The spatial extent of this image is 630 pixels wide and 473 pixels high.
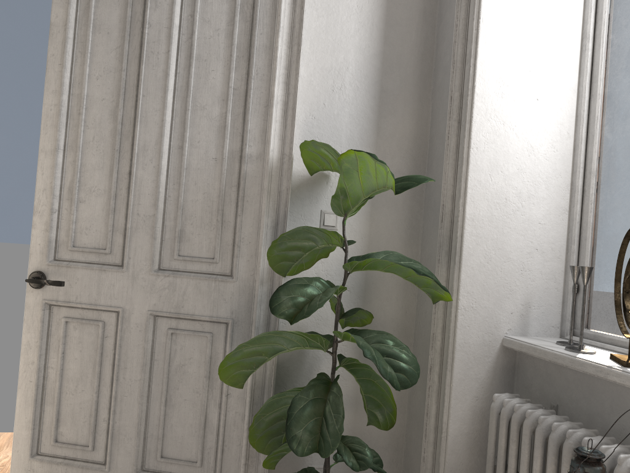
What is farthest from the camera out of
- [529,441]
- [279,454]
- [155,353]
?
[155,353]

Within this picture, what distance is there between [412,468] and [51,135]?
2.13 m

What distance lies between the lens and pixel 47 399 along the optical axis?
7.87 ft

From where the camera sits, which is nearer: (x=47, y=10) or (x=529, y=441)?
(x=529, y=441)

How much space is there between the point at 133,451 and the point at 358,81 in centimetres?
184

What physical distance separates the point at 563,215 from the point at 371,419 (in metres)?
1.10

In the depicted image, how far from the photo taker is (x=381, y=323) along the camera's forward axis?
7.80 feet

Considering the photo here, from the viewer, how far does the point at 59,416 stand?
7.84ft

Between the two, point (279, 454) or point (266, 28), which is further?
point (266, 28)

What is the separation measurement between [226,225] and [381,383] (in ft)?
2.95

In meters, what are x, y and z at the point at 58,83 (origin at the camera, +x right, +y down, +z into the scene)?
(-1.13, -0.70, 2.41)

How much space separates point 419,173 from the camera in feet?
7.93

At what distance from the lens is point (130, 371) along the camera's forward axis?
7.62ft

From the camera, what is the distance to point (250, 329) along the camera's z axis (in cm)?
223

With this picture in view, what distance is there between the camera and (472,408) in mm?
2079

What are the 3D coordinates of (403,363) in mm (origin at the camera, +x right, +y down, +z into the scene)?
(289, 399, 1786)

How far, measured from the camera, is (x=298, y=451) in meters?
1.70

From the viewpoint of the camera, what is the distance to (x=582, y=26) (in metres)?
2.19

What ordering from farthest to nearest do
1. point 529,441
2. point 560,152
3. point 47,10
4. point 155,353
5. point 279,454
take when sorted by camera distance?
point 47,10 > point 155,353 > point 560,152 > point 279,454 > point 529,441

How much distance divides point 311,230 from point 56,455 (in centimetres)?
152

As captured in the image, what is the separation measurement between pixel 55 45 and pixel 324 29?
1197 millimetres

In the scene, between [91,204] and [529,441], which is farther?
[91,204]

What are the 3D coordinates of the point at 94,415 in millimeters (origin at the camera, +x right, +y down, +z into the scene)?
(-951, 750, 2352)
